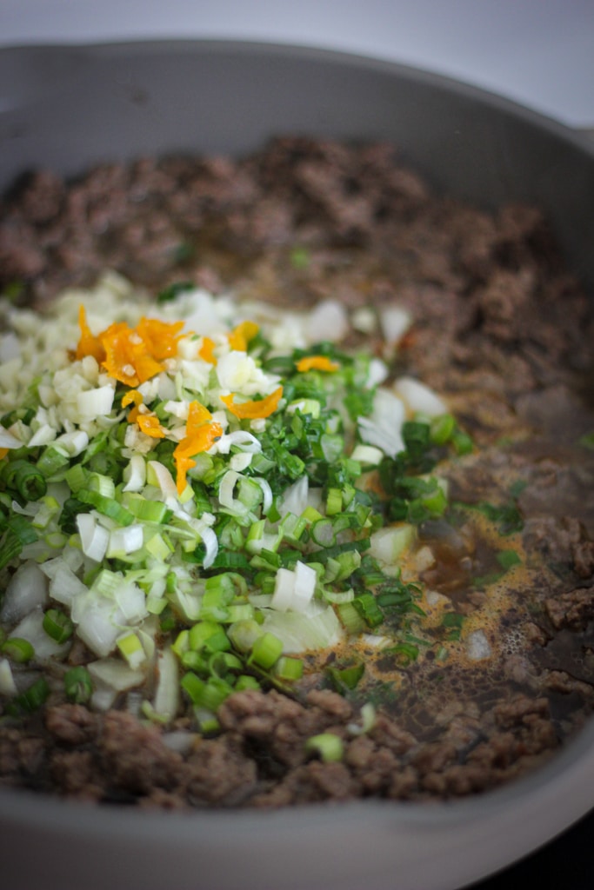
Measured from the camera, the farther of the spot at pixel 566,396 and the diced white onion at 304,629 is the spot at pixel 566,396.
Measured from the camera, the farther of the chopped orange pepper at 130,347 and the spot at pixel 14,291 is the spot at pixel 14,291.
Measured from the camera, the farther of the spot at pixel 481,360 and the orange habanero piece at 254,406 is the spot at pixel 481,360.
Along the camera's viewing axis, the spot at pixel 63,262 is 42.0cm out.
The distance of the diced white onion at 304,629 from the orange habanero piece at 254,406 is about 6.2cm.
